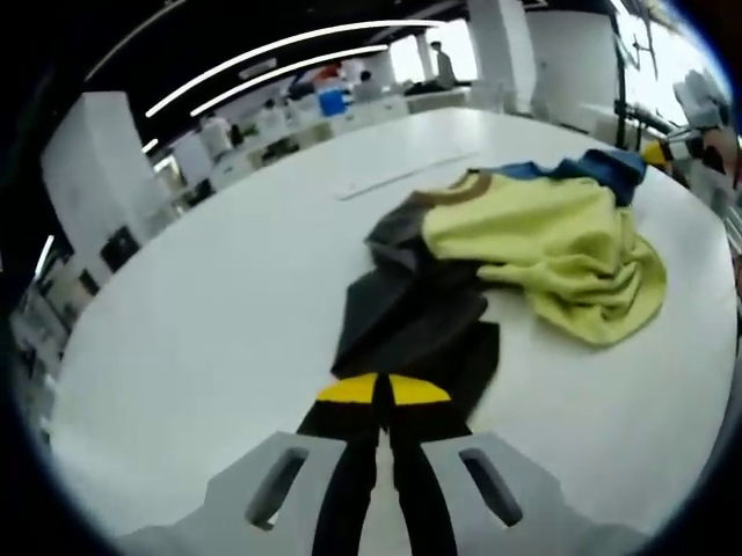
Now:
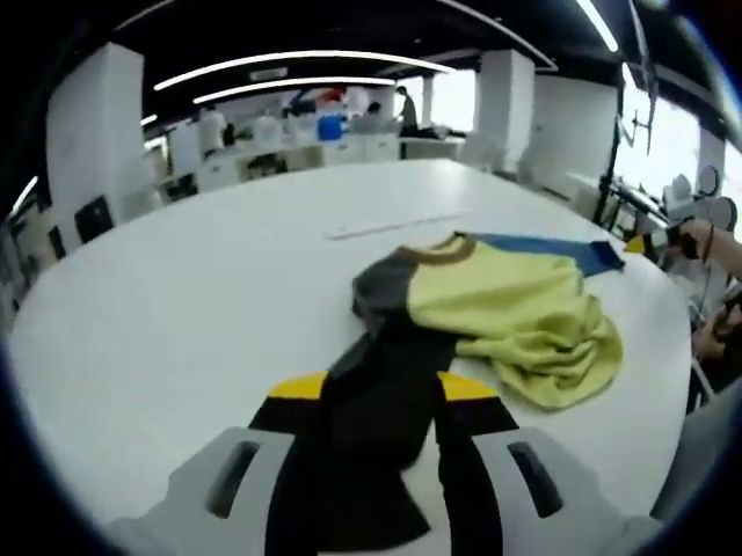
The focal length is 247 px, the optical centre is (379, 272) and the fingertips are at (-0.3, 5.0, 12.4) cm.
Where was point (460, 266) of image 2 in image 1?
[478, 201]
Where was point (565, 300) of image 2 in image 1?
[596, 219]
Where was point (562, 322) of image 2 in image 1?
[598, 243]
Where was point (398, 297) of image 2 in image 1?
[418, 240]
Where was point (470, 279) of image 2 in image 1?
[490, 212]
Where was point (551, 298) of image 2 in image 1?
[580, 218]
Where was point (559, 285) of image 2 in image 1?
[586, 205]
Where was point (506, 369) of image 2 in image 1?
[542, 300]
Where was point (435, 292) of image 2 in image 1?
[456, 229]
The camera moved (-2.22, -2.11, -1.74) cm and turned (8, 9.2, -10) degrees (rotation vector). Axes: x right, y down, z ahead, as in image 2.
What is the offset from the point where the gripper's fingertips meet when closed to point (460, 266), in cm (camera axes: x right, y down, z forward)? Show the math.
Match in image 1: (478, 201)
Lens distortion: too large to triangulate
Depth ≈ 31.7 cm
Right of the camera ≈ 10.8 cm
Down from the camera ≈ -0.7 cm
Offset = (right, down, depth) - fingertips = (10.8, -0.7, 31.7) - (-0.3, 5.0, 12.4) = (11.1, -5.7, 19.3) cm
Between the fingers? no
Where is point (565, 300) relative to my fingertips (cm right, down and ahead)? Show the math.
Match in image 1: (596, 219)
Lens distortion: too large to triangulate
Depth ≈ 18.4 cm
Right of the camera ≈ 17.5 cm
Down from the camera ≈ 2.7 cm
Offset = (right, down, depth) - fingertips = (17.5, 2.7, 18.4) - (-0.3, 5.0, 12.4) = (17.8, -2.3, 6.0) cm
Between the fingers? no
